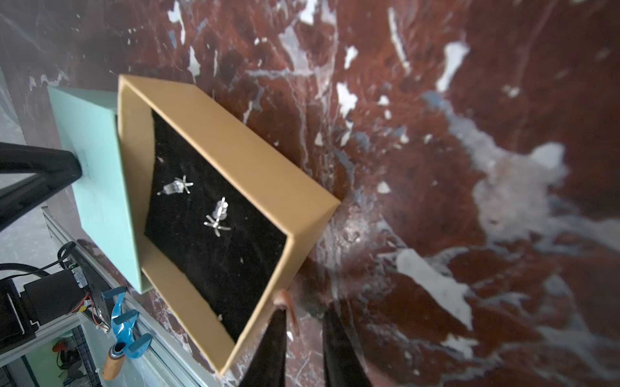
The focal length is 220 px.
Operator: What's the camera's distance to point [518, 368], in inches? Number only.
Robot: 2.4
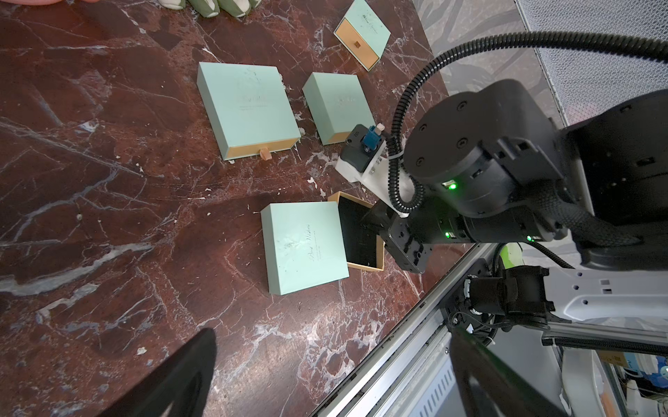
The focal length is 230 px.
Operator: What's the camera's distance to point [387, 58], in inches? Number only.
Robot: 20.4
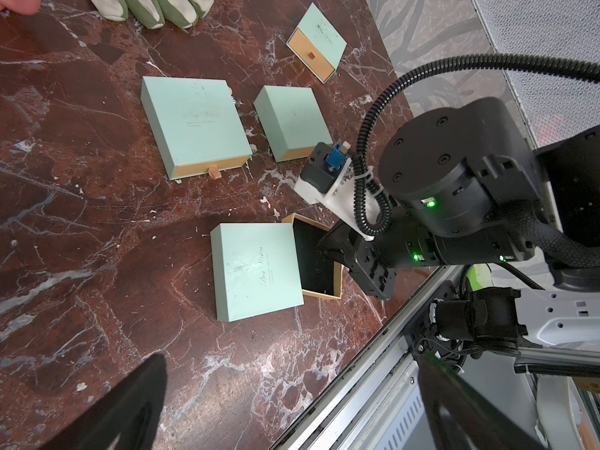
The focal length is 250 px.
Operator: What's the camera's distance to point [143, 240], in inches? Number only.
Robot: 9.6
